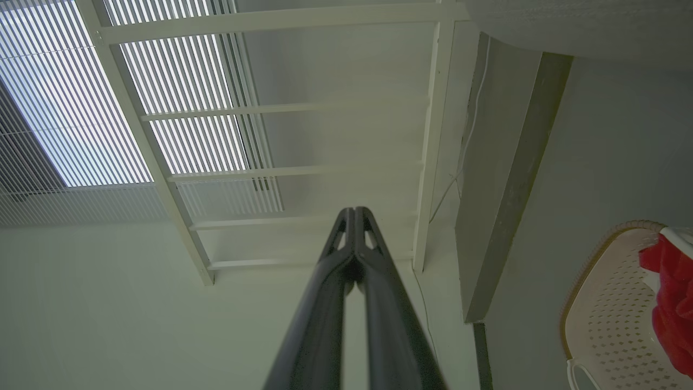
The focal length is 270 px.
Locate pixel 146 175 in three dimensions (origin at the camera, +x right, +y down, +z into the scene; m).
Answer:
(-0.833, -0.075, 1.083)

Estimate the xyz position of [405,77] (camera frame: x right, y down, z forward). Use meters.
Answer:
(0.205, -0.402, 0.919)

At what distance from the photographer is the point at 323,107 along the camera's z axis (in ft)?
2.411

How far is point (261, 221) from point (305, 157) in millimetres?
313

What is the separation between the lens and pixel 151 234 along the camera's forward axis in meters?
1.106

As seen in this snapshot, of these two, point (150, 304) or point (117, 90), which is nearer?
point (117, 90)

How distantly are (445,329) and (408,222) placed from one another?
42.4 cm

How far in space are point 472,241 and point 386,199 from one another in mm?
372

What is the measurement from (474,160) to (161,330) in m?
1.319

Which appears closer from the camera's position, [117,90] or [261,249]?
[117,90]

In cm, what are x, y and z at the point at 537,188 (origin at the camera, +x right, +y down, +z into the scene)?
(49.5, -1.2, 68.1)

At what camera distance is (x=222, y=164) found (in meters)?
0.886

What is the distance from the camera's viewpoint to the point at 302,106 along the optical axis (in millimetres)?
733

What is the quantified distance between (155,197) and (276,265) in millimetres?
616

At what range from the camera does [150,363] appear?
38.03 inches

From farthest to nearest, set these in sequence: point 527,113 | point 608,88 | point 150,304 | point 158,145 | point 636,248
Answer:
point 150,304 → point 158,145 → point 527,113 → point 608,88 → point 636,248

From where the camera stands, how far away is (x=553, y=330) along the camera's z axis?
0.641 metres

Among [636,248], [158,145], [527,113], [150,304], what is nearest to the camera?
[636,248]

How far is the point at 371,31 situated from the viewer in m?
0.845

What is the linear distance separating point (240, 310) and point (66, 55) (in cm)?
107.0

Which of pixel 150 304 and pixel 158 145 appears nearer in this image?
pixel 158 145

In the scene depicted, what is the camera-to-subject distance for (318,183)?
1109 millimetres

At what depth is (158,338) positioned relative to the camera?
0.990 metres
